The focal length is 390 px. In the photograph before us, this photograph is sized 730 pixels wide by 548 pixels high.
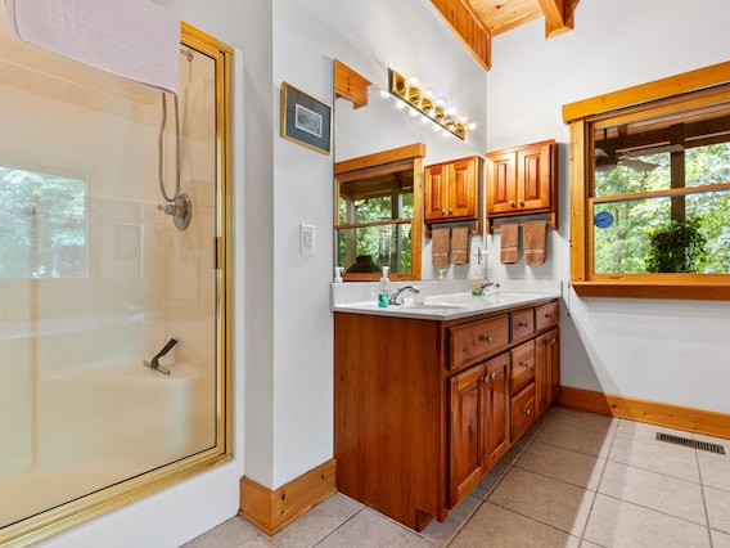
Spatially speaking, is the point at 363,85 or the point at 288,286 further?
the point at 363,85

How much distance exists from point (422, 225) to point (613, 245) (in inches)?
58.9

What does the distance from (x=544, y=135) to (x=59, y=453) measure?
3609mm

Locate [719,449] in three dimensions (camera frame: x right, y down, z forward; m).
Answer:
(2.04, 1.01, 2.21)

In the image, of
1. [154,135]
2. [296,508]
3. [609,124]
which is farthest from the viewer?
[609,124]

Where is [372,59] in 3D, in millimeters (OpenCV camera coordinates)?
(40, -1166, 2117)

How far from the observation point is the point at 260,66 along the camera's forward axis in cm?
163

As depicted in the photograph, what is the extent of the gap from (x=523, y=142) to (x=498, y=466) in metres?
2.45

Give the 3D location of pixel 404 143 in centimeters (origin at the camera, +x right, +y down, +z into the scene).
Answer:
(24, -79, 235)

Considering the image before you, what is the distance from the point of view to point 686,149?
2562mm

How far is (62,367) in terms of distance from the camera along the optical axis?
1.89 metres

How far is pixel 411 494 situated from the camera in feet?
5.07

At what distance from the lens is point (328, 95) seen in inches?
72.5

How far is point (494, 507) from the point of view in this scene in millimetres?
1672

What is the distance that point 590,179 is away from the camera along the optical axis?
113 inches

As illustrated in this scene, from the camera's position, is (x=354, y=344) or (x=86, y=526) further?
(x=354, y=344)

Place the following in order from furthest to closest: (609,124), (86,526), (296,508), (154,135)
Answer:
(609,124) → (154,135) → (296,508) → (86,526)

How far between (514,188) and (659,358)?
156cm

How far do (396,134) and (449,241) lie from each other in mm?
828

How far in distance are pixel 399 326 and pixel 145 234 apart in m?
1.43

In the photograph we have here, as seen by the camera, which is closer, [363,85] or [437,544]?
[437,544]

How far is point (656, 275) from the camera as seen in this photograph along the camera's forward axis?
103 inches

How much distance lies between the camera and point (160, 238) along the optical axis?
2.02 metres
